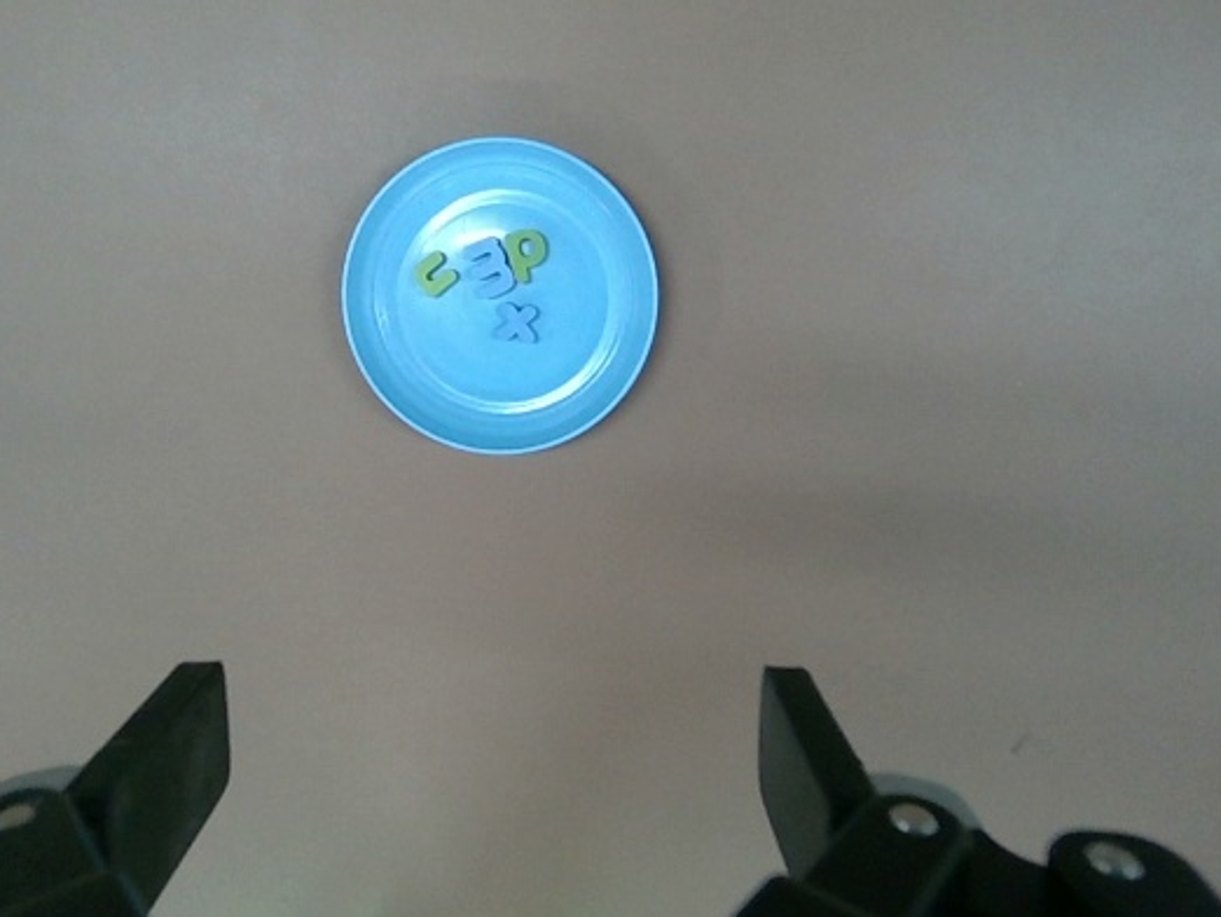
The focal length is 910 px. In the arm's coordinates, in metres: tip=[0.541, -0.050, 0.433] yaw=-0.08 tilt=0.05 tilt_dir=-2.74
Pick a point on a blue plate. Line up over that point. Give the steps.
Blue plate: at (499, 293)
Where the gripper would land: (566, 396)
Error right in the picture ≈ -0.041 m
Error up in the picture ≈ 0.067 m
Picture right, in the arm's axes = (cos(yaw), sin(yaw)) = (cos(-0.08), sin(-0.08)) = (0.997, -0.080)
Picture up, in the arm's axes = (-sin(yaw), cos(yaw)) = (0.080, 0.997)
Move = error right × picture right + error up × picture up = -0.041 × (0.997, -0.080) + 0.067 × (0.080, 0.997) = (-0.036, 0.070) m
New position = tip + move = (0.541, -0.050) + (-0.036, 0.070) = (0.505, 0.020) m
Length of the move = √((-0.036)² + 0.070²) = 0.079 m
Already lined up (within 0.02 m)? 0.079 ≥ 0.02, so no
